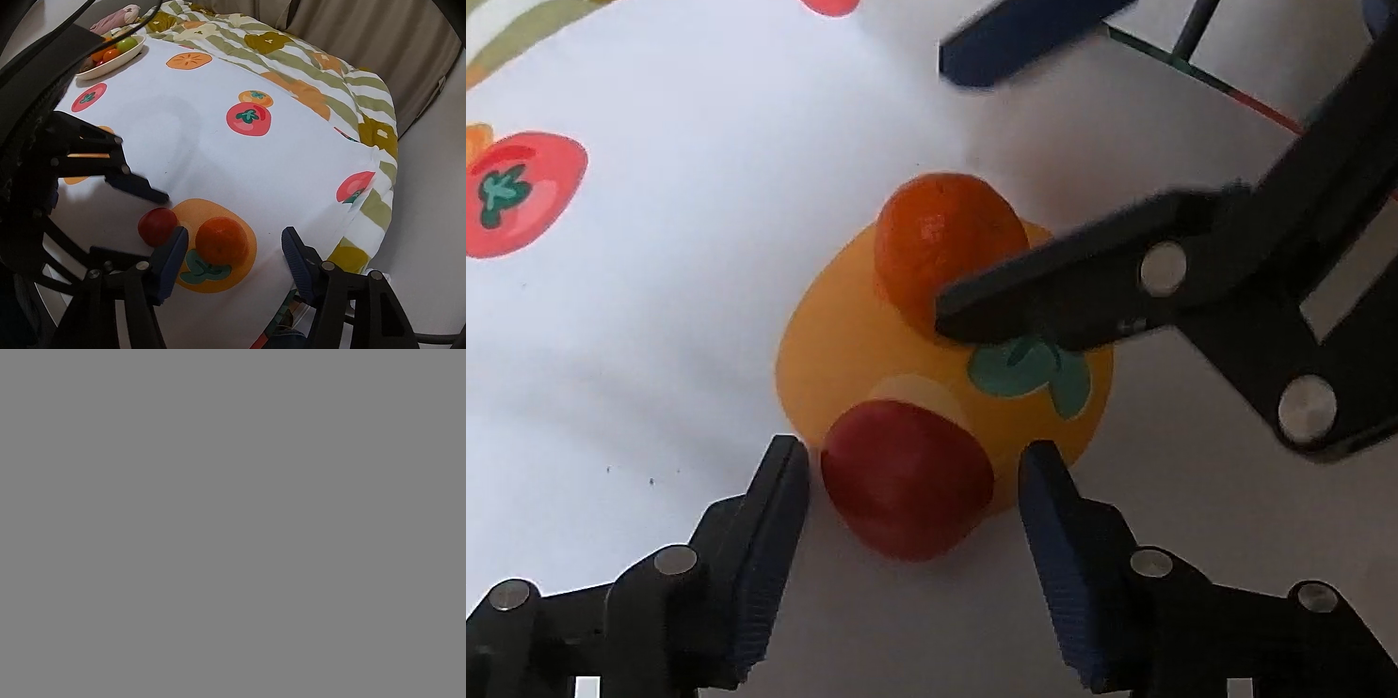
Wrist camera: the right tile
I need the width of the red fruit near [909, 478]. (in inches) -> About 1.3in.
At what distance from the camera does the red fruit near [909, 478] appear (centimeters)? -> Roughly 10.2cm from the viewpoint.
